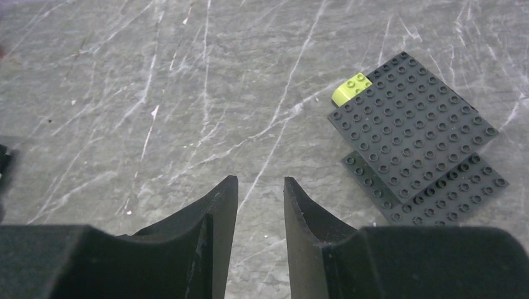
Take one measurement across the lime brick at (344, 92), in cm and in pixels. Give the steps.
Physical size: about 5.2 cm
Endpoints: (333, 101), (366, 77)
Size in pixels = sqrt((366 - 333)^2 + (101 - 77)^2) = 41 px
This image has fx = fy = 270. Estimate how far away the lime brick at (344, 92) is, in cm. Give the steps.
Distance from the camera = focal length * physical size / size in pixels = 270 * 5.2 / 41 = 34.2 cm
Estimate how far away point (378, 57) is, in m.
0.40
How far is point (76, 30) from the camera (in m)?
0.57
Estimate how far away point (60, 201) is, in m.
0.41
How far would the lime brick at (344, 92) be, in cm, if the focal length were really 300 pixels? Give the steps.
Distance from the camera = focal length * physical size / size in pixels = 300 * 5.2 / 41 = 38.0 cm
